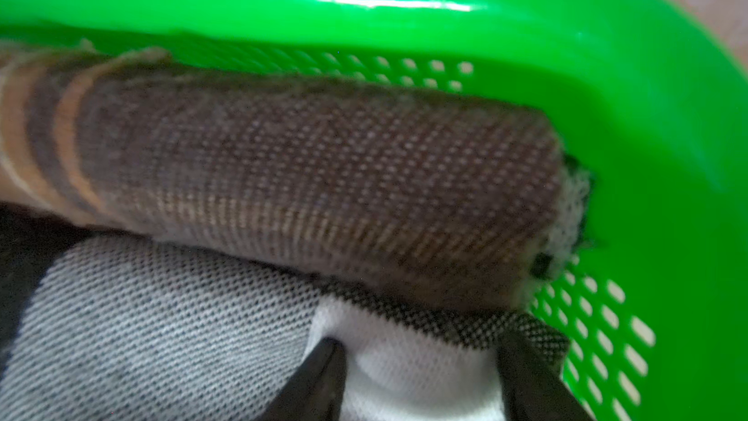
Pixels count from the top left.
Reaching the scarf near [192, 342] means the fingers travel 7cm left, 1cm up and 0cm forward.
